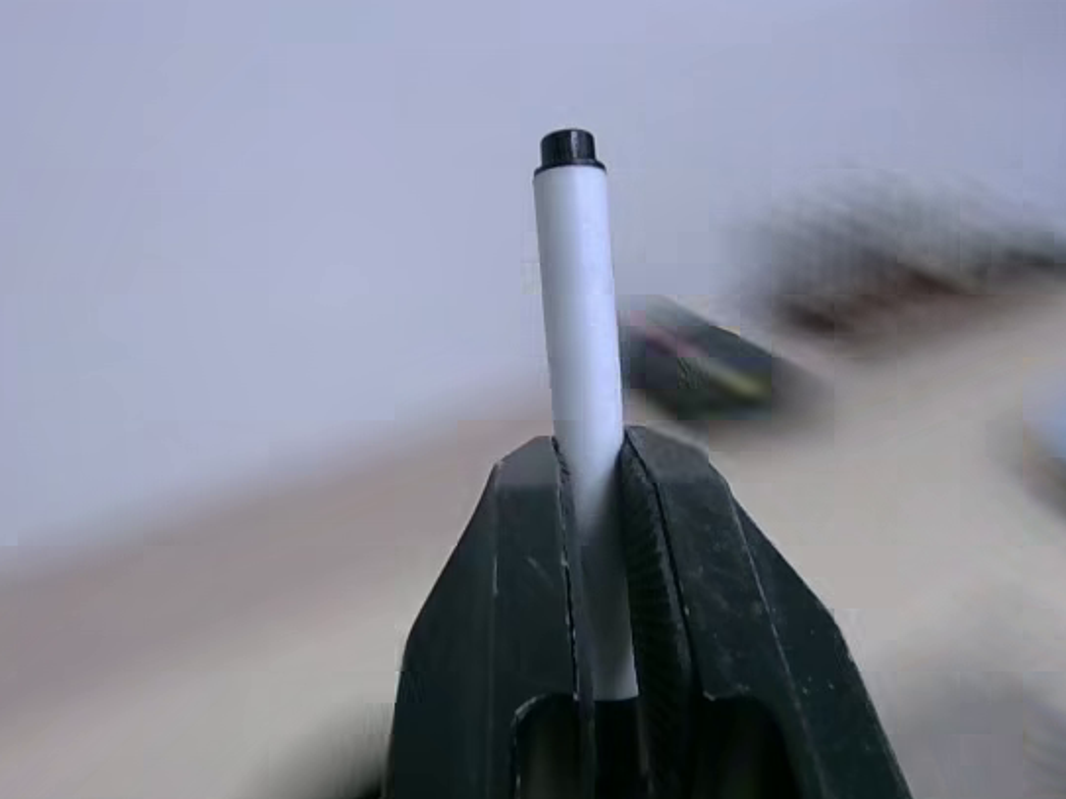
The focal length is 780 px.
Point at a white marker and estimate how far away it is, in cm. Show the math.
Position in the image: (570, 181)
Opposite edges: (565, 130), (610, 699)
Size in pixels = √((610 − 565)² + (699 − 130)²) = 571 px
Physical size ≈ 7.0 cm
Depth = focal length × physical size / size in pixels = 780 × 7.0 / 571 = 9.6 cm
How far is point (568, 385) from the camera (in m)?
0.096
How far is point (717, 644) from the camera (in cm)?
6.1
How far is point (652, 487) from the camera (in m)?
0.080
